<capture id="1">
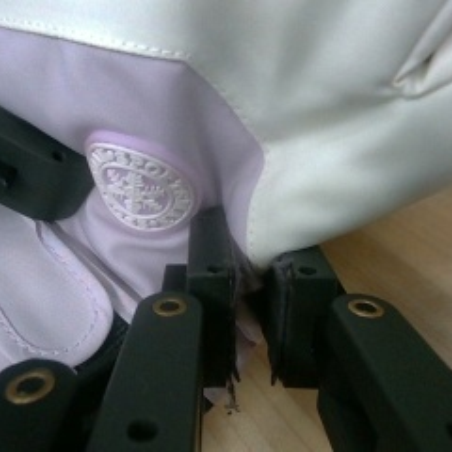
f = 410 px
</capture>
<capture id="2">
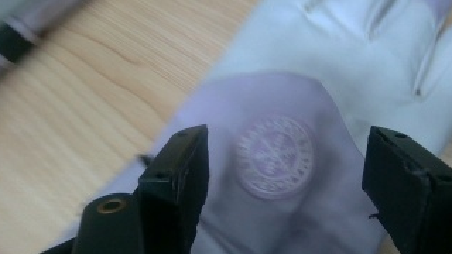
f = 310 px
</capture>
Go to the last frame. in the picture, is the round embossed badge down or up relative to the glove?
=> Down
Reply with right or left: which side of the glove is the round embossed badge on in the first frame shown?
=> Left
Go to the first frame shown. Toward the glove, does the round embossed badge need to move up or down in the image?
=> Up
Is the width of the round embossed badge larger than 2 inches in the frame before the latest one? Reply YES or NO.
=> NO
